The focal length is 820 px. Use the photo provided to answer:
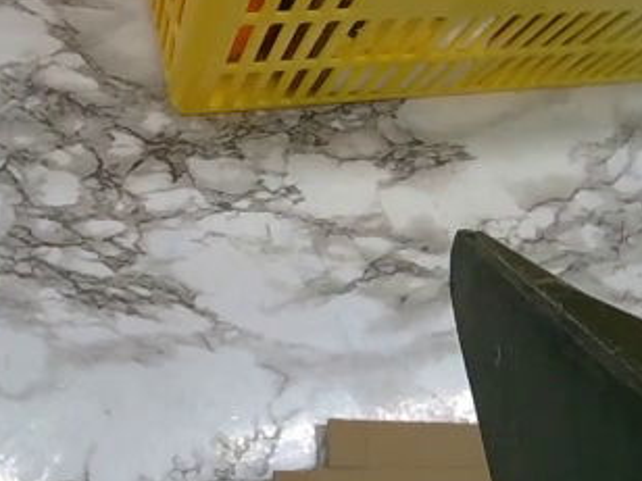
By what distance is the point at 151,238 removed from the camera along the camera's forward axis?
0.429m

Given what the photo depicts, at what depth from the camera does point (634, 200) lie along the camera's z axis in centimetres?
55.5

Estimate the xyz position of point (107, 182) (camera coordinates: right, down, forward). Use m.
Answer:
(-0.115, -0.031, 0.432)

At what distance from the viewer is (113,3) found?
0.475 metres

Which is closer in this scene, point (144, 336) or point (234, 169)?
point (144, 336)

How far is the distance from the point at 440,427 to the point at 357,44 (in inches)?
8.05

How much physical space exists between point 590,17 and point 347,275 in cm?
19.7

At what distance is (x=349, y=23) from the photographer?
1.279ft

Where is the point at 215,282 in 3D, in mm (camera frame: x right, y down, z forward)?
(-56, 21, 433)

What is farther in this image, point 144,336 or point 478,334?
point 144,336

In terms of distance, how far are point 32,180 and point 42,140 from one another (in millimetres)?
24

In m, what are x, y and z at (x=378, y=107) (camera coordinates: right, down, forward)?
(0.036, -0.084, 0.513)

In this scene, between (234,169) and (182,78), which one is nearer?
(182,78)

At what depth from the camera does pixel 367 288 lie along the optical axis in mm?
463

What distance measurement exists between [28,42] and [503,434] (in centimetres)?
39.9

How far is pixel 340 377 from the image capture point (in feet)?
1.437

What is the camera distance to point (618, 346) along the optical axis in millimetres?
96

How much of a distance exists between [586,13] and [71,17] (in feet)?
0.962

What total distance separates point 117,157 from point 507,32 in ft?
0.737

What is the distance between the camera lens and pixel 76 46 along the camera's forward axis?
455mm

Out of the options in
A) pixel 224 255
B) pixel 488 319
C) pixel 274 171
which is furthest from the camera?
pixel 274 171

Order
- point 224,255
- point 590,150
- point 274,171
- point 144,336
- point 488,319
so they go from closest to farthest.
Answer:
1. point 488,319
2. point 144,336
3. point 224,255
4. point 274,171
5. point 590,150

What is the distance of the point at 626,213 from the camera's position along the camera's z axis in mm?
549
